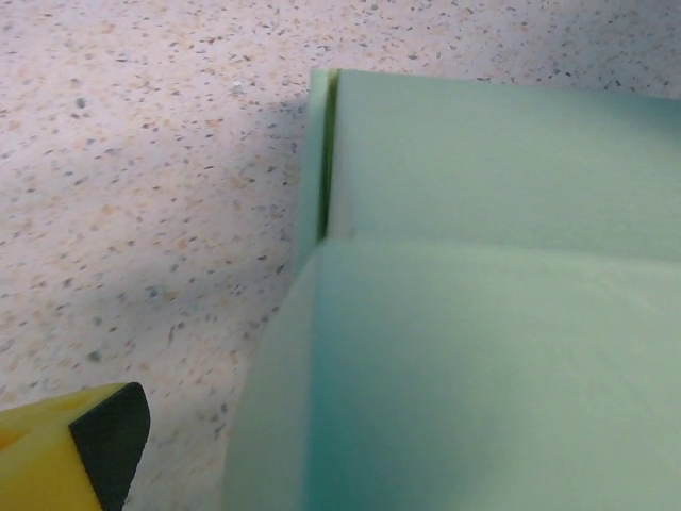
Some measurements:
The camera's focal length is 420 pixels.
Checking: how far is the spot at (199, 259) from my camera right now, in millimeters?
Around 149 mm.
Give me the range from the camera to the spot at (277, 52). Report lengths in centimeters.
18.6 cm from the camera.
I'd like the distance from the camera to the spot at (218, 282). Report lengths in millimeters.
Around 146 mm.
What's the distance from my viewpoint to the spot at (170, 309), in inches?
5.6 in, roughly.
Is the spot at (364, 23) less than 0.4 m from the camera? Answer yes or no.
yes
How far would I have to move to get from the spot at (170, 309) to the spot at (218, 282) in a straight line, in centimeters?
It comes to 1.8 cm.
